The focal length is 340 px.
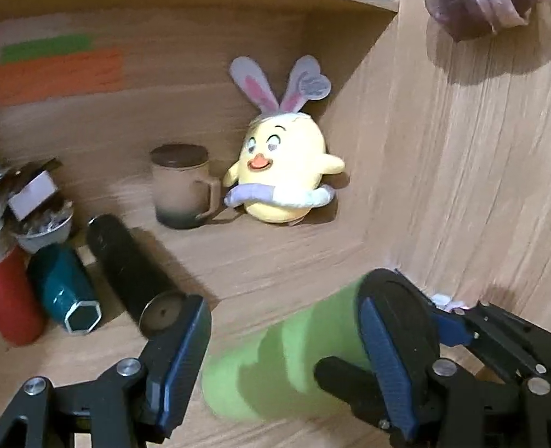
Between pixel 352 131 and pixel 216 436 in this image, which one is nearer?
pixel 216 436

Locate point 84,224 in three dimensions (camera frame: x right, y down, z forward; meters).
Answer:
(-0.324, 0.001, 0.505)

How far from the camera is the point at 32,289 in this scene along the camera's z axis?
0.934ft

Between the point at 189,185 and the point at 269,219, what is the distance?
13.8 centimetres

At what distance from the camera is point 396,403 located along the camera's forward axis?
2.94 inches

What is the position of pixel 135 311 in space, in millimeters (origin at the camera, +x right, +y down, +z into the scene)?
(-135, 84, 296)

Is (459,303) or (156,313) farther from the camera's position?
(459,303)

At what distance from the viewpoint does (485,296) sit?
1.154ft

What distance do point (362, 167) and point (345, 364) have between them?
412 millimetres

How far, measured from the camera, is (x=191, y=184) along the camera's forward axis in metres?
0.482

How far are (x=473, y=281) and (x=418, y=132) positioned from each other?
0.204 m

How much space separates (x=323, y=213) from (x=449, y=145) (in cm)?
28.3

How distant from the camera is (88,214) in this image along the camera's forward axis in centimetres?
50.4

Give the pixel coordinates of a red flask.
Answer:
(5, 291)

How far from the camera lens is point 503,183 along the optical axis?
30.9 cm

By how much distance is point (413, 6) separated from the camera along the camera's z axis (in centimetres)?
34.7

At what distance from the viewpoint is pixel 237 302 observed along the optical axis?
0.390m

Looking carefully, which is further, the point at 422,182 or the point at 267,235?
the point at 267,235
